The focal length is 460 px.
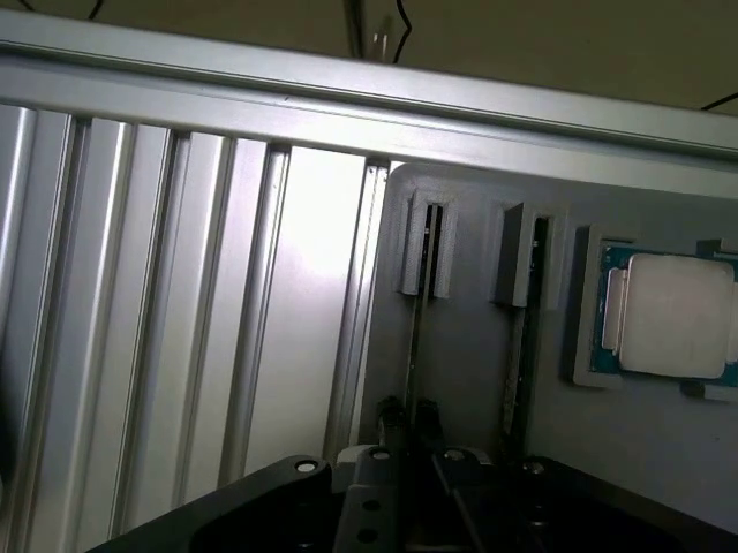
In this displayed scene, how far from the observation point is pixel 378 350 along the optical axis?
0.169 metres

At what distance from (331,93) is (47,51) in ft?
0.364

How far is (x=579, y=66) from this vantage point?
1.035 m

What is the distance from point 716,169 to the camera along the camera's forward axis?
0.592ft

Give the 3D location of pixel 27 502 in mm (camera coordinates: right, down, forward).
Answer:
(-134, 87, 176)

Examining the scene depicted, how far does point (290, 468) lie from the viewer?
99 millimetres

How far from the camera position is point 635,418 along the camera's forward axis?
16.7 cm

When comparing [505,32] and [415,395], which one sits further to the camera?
[505,32]

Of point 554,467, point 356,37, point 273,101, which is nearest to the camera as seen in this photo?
point 554,467

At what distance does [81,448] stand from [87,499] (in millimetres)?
20

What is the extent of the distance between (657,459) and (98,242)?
228mm

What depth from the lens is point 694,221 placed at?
0.553 ft

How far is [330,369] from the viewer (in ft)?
0.583

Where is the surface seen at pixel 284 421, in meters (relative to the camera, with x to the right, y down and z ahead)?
(-0.033, 0.055, 0.177)

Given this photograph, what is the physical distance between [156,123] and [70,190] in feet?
0.142

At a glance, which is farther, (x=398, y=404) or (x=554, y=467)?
(x=398, y=404)

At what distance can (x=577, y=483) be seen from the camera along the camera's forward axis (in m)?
0.094
